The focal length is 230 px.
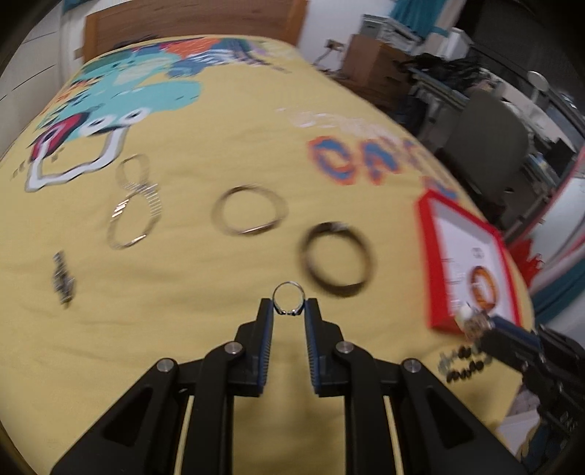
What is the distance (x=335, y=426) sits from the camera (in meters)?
0.129

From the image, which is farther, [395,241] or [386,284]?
[395,241]

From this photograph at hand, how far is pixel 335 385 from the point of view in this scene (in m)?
0.064

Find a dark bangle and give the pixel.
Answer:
(336, 263)

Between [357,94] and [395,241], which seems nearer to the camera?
[395,241]

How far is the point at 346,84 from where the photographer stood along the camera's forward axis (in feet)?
4.159

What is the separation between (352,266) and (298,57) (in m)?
1.258

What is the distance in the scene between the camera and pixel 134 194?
8.04 inches

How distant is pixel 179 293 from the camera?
0.538ft

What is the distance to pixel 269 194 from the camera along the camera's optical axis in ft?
0.803

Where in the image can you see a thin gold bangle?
(249, 214)

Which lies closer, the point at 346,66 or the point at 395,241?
the point at 395,241

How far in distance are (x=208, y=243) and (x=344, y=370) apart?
163 mm

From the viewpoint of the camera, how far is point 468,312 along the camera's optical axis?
0.366 ft

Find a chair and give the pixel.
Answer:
[486,143]

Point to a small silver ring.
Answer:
(289, 298)

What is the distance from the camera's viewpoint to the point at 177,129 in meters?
0.285

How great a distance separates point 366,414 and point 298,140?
0.354 metres

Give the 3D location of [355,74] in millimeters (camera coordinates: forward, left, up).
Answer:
(1314, -516, 1336)

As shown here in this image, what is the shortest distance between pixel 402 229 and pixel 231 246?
0.707ft

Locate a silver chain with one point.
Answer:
(134, 205)

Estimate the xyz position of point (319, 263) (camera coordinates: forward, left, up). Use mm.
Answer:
(208, -28, -16)
